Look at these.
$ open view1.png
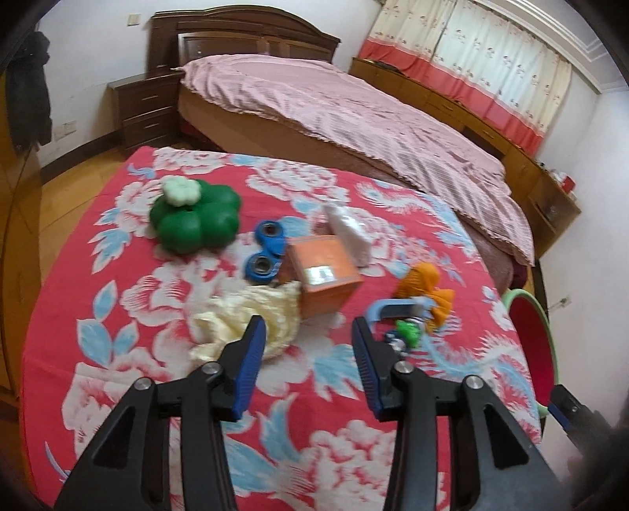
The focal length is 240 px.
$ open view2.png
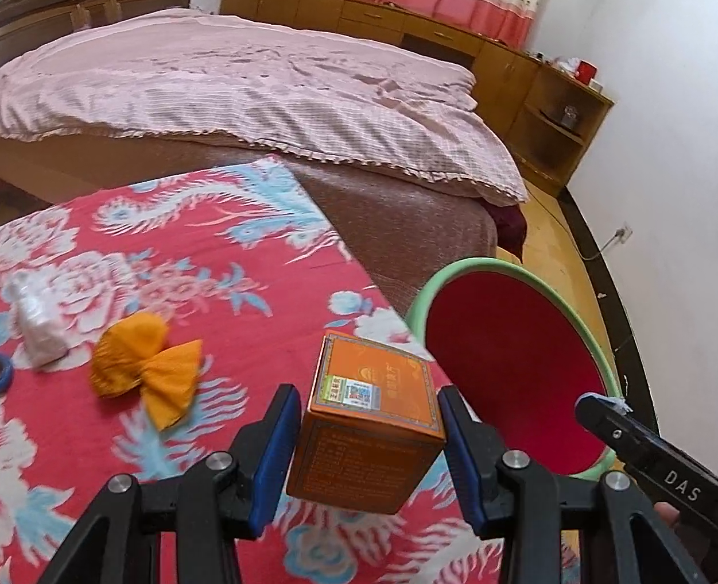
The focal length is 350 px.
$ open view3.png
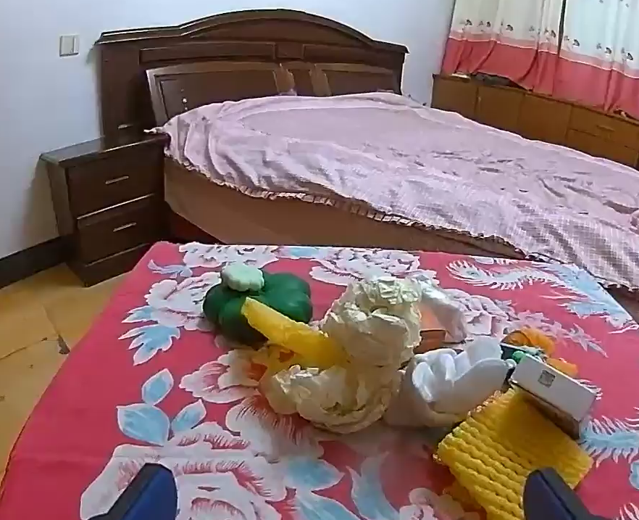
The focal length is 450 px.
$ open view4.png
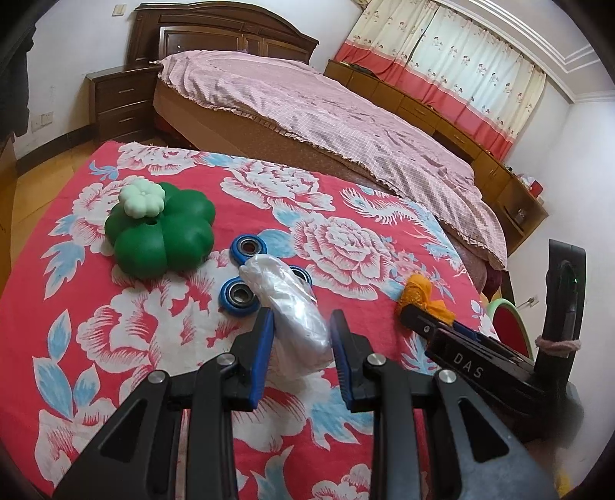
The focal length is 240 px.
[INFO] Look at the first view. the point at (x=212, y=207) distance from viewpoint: 0.203 m
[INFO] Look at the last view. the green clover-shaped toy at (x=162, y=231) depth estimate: 0.142 m
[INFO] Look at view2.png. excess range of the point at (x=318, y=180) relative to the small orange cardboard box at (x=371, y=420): 0.504 m
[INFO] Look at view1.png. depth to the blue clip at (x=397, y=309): 0.197 m
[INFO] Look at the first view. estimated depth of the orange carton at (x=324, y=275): 0.156 m
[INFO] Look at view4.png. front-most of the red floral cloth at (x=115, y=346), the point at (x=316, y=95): the red floral cloth at (x=115, y=346)
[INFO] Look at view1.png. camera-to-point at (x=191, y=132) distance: 1.162 m
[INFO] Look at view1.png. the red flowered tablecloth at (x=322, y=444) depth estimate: 0.128 m
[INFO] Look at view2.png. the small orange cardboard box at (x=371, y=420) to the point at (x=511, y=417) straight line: 0.422 m
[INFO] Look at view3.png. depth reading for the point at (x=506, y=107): 2.984 m
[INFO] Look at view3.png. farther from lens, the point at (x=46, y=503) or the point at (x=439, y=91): the point at (x=439, y=91)
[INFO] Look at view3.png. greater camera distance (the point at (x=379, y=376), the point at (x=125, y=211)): the point at (x=125, y=211)
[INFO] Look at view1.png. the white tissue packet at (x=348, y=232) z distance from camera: 0.229 m
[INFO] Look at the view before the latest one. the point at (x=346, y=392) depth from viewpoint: 0.255 m
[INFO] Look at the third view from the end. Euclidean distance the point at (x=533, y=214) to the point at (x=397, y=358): 1.943 m
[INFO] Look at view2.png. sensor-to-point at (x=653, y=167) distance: 1.112 m
